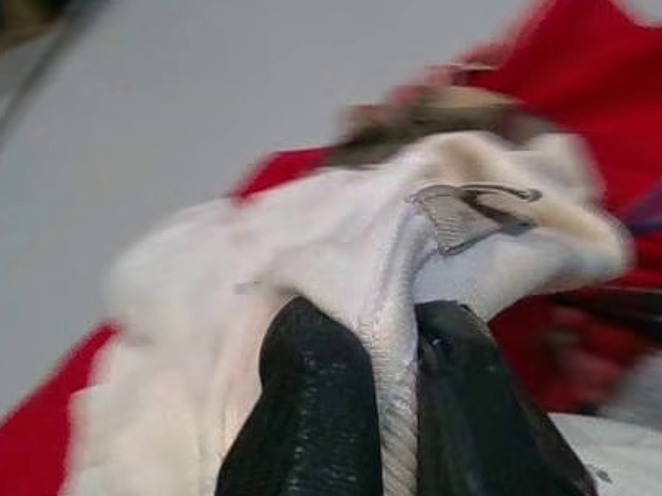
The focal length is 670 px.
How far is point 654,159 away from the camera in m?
0.289

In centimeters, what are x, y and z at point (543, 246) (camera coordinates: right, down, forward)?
(4.2, 0.0, 13.2)

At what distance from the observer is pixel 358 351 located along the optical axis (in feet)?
0.240

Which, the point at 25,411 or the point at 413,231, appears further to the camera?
the point at 25,411

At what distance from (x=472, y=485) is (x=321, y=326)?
0.025 metres

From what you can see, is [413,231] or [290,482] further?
[413,231]

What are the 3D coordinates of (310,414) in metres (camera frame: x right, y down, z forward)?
(-0.002, 0.016, 0.065)

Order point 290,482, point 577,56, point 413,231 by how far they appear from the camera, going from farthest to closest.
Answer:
point 577,56, point 413,231, point 290,482

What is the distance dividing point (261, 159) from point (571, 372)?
0.266 metres

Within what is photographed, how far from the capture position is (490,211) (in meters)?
0.131

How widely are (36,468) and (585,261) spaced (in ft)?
0.993

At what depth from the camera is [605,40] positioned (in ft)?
1.158

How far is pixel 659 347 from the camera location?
23.3 centimetres

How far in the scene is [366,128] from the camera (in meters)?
0.341

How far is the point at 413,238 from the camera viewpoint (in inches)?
3.81

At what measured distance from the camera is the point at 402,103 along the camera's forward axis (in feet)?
1.160

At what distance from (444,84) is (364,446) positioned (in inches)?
13.51

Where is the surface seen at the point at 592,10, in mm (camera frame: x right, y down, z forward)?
(143, -129, 369)

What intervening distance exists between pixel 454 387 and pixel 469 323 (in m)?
0.013

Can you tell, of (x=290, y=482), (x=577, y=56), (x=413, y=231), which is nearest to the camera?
(x=290, y=482)

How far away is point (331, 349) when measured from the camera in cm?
7.3

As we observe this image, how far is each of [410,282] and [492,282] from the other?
0.101ft
